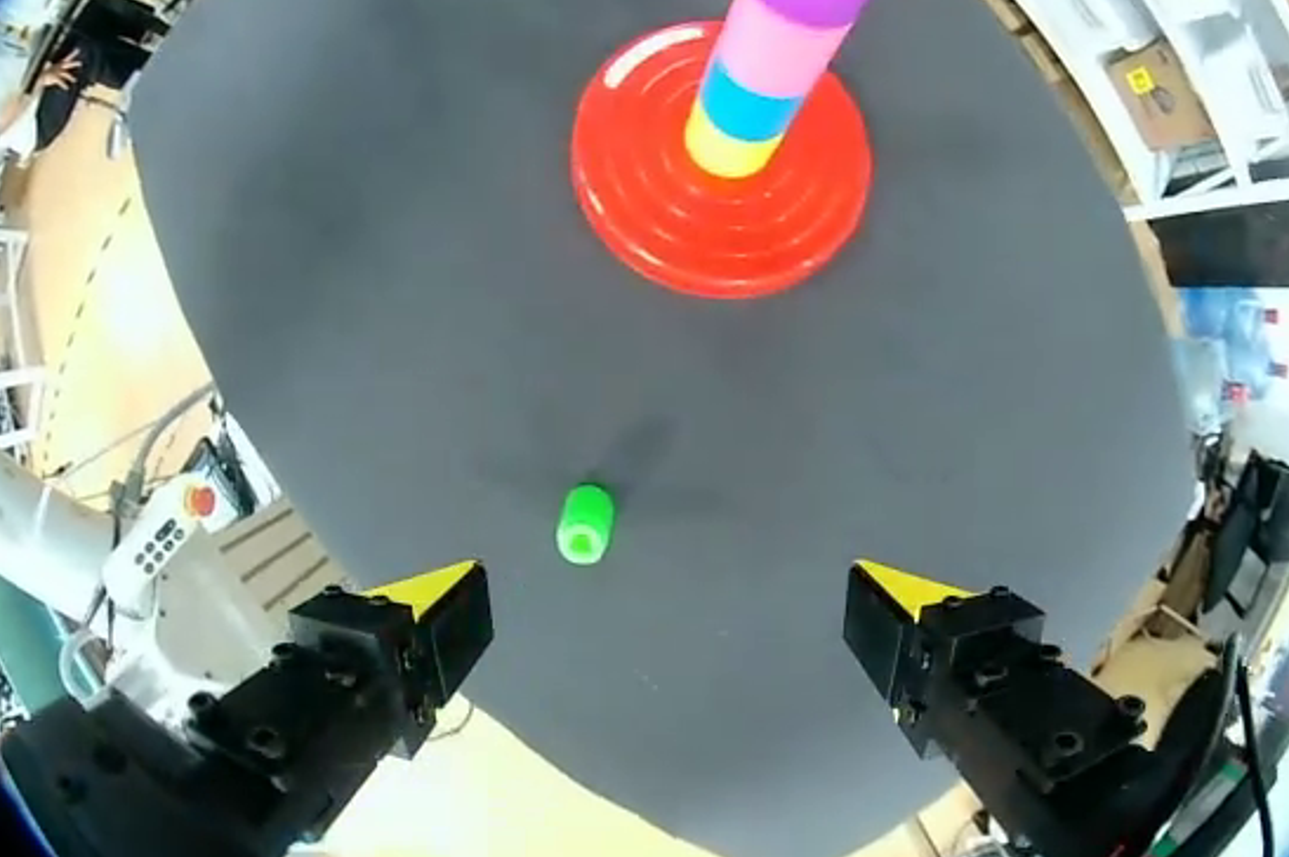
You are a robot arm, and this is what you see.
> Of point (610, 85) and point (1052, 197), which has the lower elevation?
point (1052, 197)
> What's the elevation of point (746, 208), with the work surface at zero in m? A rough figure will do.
~0.02 m
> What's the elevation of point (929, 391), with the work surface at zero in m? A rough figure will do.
~0.00 m
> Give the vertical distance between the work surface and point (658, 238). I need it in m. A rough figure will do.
~0.02 m
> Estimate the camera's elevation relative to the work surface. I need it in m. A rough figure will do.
~0.27 m
